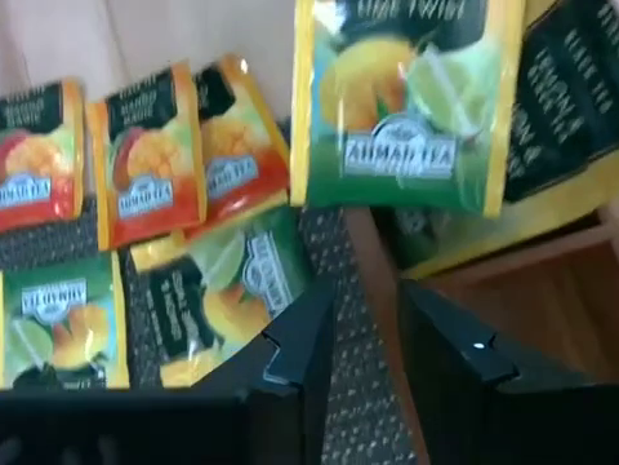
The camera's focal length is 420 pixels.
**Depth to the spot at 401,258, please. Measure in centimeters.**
15.2 cm

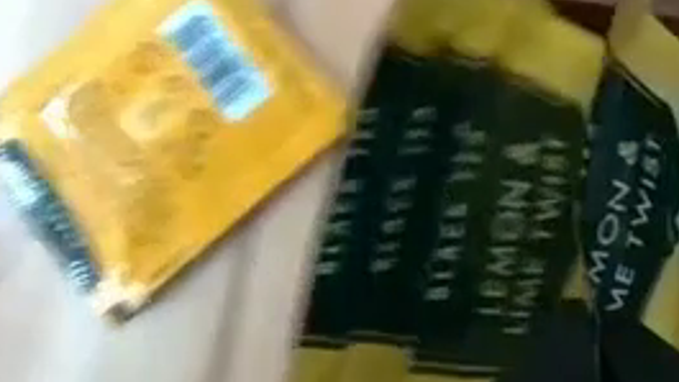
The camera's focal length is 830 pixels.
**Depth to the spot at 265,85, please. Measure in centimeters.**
19.8 cm

